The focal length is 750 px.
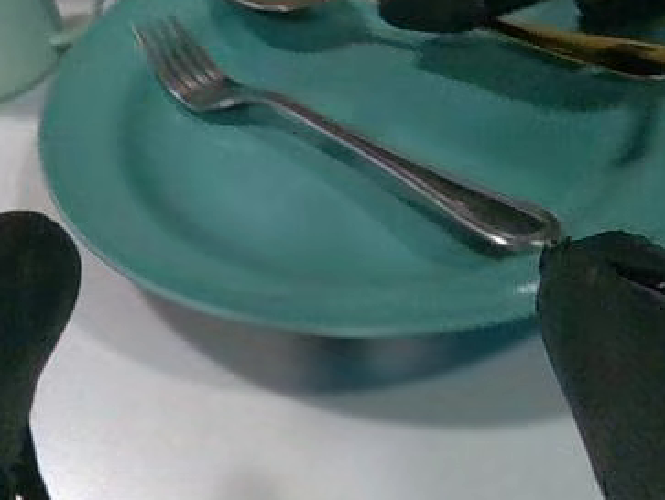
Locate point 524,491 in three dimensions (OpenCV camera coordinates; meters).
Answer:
(0.043, 0.055, 0.180)

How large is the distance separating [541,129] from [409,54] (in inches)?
2.46

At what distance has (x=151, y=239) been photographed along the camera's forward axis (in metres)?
0.208

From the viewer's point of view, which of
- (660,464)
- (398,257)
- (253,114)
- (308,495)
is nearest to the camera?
(660,464)

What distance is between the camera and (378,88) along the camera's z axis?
27.2 centimetres

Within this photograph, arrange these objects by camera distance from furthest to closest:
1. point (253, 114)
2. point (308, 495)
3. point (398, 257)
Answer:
point (253, 114)
point (398, 257)
point (308, 495)

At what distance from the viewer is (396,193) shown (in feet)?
0.768

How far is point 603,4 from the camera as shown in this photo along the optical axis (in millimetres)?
217

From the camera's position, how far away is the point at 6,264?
80mm

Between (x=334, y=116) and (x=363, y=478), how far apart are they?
12.9 cm

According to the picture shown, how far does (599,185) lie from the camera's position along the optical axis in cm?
22.2

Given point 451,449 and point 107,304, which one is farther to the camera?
point 107,304

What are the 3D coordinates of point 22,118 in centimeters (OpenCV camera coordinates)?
(-13.0, -5.5, 29.8)

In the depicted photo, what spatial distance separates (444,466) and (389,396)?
22 mm

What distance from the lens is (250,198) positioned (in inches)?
9.57

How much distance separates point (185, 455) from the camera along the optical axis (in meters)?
0.193

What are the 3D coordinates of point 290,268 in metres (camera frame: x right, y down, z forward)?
(-0.012, 0.005, 0.216)

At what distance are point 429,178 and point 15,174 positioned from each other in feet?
0.520

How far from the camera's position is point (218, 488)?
187 millimetres

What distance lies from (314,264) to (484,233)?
49mm

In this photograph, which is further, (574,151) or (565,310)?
(574,151)

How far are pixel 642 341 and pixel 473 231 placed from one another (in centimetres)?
12.7

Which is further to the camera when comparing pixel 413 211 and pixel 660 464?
pixel 413 211
